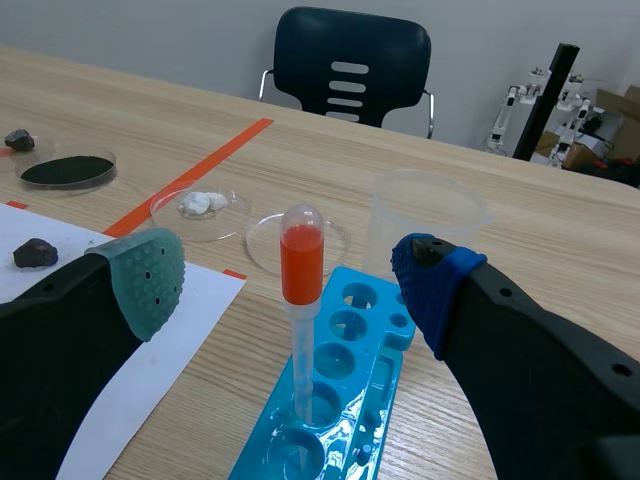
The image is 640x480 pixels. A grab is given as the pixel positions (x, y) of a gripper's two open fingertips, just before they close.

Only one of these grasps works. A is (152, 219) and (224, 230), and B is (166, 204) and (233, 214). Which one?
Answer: B

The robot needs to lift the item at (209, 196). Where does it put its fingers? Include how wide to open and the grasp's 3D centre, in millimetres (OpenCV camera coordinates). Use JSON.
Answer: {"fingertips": [[183, 194], [220, 218]], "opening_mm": 56, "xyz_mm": [-119, -30, 375]}

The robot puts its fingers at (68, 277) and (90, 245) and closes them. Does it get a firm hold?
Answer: No

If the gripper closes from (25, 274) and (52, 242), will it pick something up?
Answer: Yes

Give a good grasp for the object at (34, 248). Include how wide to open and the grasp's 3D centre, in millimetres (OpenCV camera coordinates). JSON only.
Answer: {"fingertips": [[25, 277], [53, 240]], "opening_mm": 43, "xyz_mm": [-217, 15, 294]}

